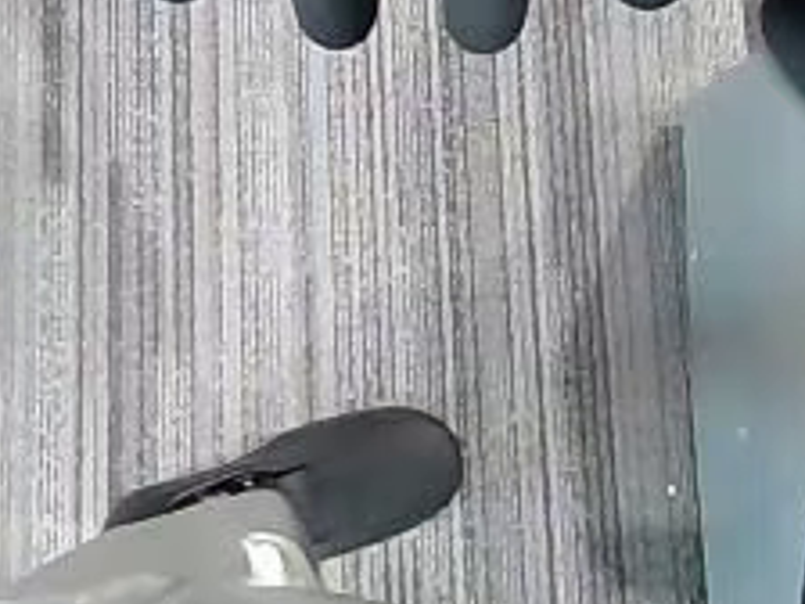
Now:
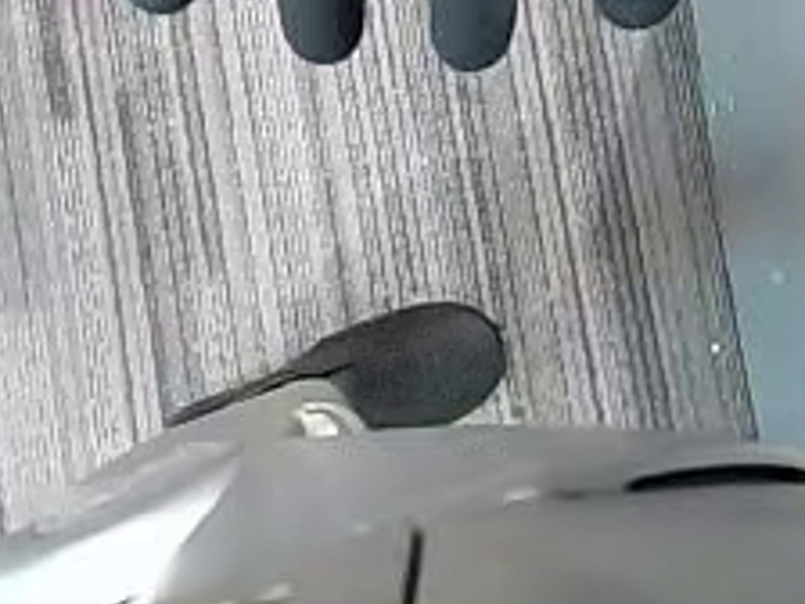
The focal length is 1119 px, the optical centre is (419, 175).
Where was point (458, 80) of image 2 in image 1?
[448, 192]
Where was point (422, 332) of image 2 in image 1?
[382, 438]
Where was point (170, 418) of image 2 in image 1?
[116, 505]
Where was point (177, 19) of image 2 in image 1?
[180, 99]
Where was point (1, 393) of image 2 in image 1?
out of view
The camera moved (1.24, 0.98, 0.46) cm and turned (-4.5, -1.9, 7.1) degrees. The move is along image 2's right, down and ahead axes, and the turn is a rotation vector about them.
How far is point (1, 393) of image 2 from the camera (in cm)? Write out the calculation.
In image 1: out of view, so can't triangulate
Depth by eye ≈ 55.4 cm
